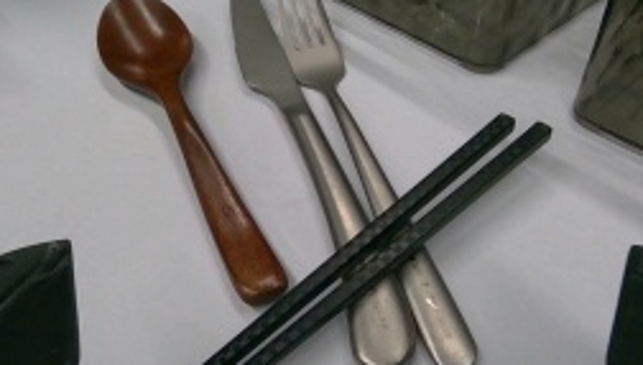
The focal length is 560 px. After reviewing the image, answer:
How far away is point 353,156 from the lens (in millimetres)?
201

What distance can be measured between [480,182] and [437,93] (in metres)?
0.058

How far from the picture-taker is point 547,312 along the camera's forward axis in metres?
0.156

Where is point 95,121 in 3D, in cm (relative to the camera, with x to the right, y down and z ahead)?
(-9.6, -2.6, 23.2)

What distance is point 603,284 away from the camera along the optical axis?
161mm

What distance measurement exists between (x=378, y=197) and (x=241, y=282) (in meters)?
0.055

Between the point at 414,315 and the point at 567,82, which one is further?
the point at 567,82

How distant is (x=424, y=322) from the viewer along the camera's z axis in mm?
155

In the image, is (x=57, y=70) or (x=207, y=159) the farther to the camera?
(x=57, y=70)

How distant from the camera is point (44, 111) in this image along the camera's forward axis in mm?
240

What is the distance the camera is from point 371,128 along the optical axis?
0.706ft

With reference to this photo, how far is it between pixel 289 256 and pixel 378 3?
13.8 centimetres

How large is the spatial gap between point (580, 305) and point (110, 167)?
0.167 metres

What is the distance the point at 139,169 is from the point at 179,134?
2.1 cm

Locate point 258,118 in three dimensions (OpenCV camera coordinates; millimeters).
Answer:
(-25, -25, 224)

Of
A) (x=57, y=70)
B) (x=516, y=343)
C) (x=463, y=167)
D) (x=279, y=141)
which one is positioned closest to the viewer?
(x=516, y=343)

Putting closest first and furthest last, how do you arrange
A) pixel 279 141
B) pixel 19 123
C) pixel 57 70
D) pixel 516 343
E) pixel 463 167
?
1. pixel 516 343
2. pixel 463 167
3. pixel 279 141
4. pixel 19 123
5. pixel 57 70

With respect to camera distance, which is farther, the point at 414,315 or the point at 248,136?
the point at 248,136

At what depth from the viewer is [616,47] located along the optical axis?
7.42 inches

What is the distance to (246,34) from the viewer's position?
0.852 feet

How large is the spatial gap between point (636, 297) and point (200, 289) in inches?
4.74

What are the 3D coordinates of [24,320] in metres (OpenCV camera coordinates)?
(-0.036, 0.017, 0.064)

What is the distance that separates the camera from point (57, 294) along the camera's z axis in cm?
7.1
